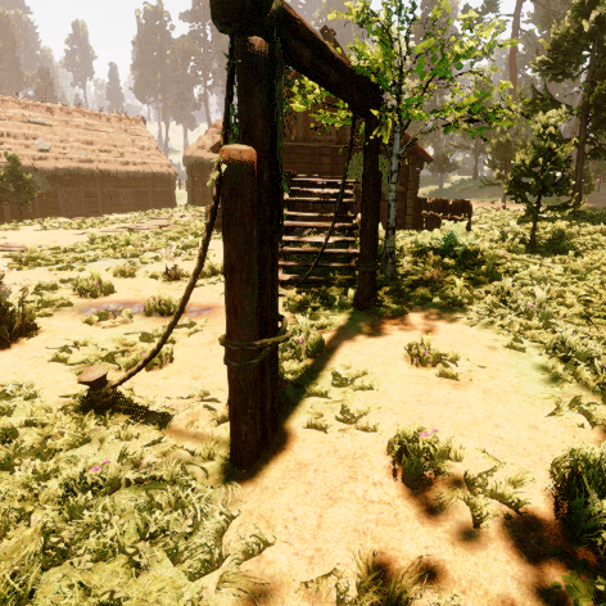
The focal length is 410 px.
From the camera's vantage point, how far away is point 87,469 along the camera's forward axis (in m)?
3.36

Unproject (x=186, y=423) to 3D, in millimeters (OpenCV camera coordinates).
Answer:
(-1058, 1112, 4034)

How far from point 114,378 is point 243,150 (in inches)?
131

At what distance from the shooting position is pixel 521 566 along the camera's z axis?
2367 mm

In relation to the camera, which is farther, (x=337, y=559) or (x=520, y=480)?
(x=520, y=480)

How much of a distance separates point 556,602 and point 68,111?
126ft

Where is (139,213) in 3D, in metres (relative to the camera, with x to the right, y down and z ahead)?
(-10.99, -6.18, 29.20)

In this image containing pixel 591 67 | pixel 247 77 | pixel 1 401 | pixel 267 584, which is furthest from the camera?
pixel 591 67

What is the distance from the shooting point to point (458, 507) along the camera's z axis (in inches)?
110

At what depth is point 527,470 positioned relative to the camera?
119 inches

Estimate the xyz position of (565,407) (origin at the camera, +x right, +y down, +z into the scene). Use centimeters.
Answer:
(245, 97, 362)

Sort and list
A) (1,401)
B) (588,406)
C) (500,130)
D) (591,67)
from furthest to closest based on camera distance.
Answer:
(500,130)
(591,67)
(1,401)
(588,406)

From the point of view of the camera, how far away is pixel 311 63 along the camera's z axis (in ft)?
12.5

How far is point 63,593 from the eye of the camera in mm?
2567

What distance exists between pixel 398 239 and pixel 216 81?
83319 millimetres

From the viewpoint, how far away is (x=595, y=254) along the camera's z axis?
385 inches

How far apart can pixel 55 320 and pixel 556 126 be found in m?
11.5

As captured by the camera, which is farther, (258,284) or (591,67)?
(591,67)

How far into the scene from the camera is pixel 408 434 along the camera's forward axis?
320 cm

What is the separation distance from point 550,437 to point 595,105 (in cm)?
1427

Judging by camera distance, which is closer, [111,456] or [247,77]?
[247,77]

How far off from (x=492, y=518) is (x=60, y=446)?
3327 millimetres

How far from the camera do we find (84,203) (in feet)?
100
